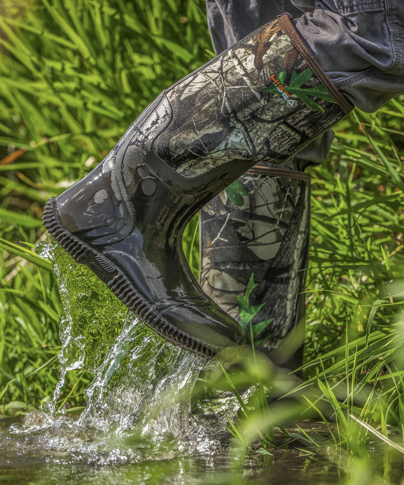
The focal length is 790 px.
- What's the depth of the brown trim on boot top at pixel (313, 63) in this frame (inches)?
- Approximately 41.6 in
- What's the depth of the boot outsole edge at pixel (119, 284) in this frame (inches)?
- Approximately 44.4 in
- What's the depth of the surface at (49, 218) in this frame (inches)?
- Approximately 45.8 in
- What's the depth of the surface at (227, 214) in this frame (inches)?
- Approximately 53.0 in
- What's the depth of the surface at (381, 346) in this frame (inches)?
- Approximately 45.4 in
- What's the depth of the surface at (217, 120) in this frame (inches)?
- Approximately 43.3 in
